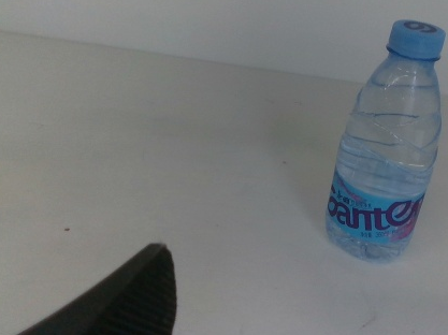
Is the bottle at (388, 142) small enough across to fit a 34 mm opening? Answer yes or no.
no
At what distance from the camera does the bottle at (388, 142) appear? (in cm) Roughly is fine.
30
